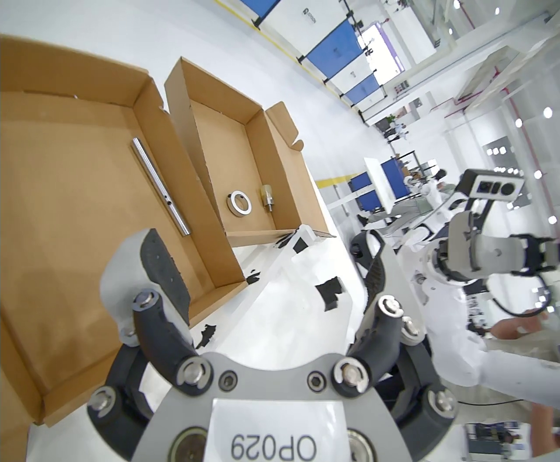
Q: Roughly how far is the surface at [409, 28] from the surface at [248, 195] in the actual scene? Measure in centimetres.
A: 732.7 centimetres
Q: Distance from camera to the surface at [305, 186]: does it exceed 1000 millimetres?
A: No
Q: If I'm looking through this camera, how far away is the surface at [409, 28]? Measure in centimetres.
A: 460.2 centimetres
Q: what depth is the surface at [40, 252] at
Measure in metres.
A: 0.184 metres
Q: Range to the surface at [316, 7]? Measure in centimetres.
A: 291.2 centimetres
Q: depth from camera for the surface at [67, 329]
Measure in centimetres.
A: 18.1 centimetres
